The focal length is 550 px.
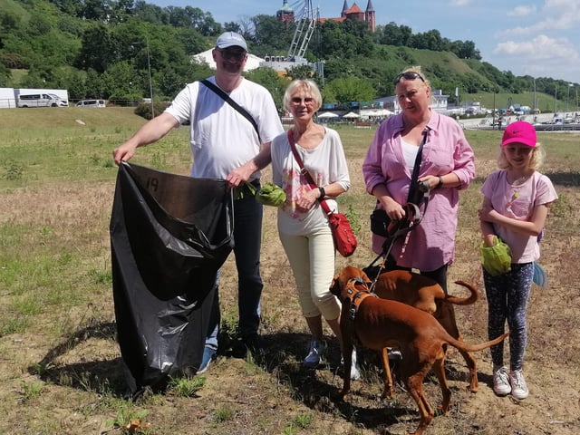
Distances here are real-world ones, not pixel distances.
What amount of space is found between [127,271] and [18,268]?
401 cm

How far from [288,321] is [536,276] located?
248cm

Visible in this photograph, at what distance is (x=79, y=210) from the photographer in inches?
429

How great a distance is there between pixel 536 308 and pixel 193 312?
353 centimetres

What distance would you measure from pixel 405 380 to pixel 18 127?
153 ft

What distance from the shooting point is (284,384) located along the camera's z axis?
411 cm

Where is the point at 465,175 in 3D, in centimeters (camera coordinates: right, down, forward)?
(121, -29, 372)

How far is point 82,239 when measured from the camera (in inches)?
345

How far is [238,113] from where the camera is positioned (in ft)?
13.4

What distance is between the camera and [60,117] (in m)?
51.3

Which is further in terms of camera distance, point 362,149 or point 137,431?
point 362,149

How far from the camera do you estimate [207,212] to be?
4.03 meters

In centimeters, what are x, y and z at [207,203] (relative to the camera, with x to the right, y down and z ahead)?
(-59, -10, 402)

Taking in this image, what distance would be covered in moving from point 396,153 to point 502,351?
1.64 m

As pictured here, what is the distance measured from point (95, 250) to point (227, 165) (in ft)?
15.5

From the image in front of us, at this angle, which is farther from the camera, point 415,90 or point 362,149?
point 362,149

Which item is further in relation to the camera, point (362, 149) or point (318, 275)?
point (362, 149)

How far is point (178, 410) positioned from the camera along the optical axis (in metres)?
3.83

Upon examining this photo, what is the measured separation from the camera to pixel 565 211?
10.1 m

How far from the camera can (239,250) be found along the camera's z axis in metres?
4.34

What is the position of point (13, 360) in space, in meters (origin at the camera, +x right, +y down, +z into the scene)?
(-2.31, 1.19, 4.72)
